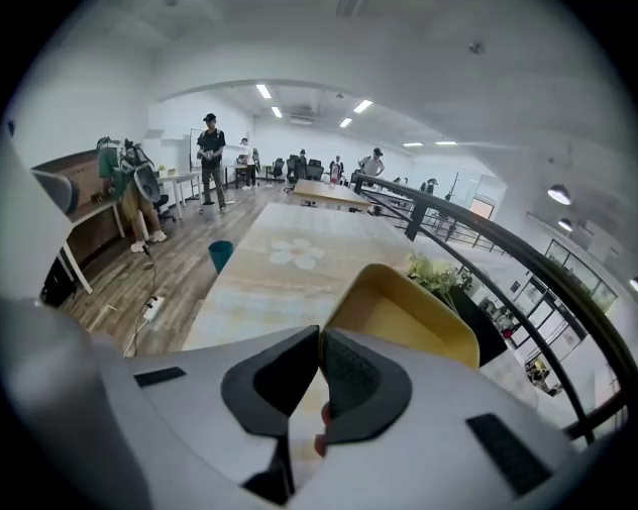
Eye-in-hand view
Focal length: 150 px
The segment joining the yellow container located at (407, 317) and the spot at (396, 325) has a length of 17 mm.
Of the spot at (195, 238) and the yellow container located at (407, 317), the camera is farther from the spot at (195, 238).
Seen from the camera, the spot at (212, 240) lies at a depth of 1832 mm.
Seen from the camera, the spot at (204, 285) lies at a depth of 1220 mm.
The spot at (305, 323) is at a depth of 283 mm.
